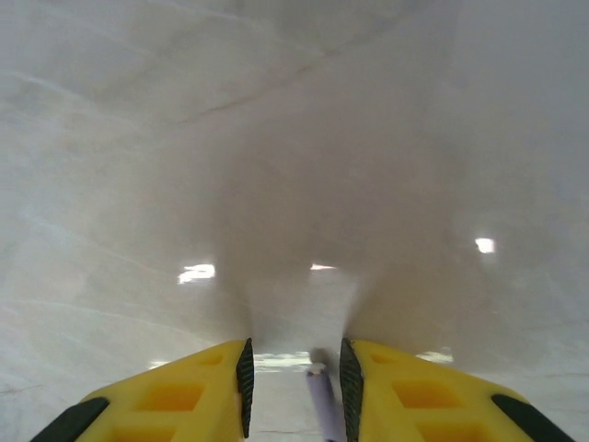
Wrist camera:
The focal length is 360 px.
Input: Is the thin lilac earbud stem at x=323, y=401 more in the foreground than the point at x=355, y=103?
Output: nope
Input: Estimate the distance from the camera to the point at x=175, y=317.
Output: The point at x=175, y=317 has a depth from the camera of 0.095m.
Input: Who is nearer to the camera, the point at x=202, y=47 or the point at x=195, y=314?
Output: Between the point at x=202, y=47 and the point at x=195, y=314, the one closer to the camera is the point at x=202, y=47.
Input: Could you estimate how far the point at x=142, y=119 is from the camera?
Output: From the lens, the point at x=142, y=119 is about 0.070m away.
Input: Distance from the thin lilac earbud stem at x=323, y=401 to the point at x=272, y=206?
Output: Measured point to point, the point at x=272, y=206 and the thin lilac earbud stem at x=323, y=401 are 0.059m apart.
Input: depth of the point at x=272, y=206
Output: From the viewpoint of this photo, the point at x=272, y=206 is 0.075m away.
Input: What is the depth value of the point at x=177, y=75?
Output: The range from the camera to the point at x=177, y=75 is 0.065m.
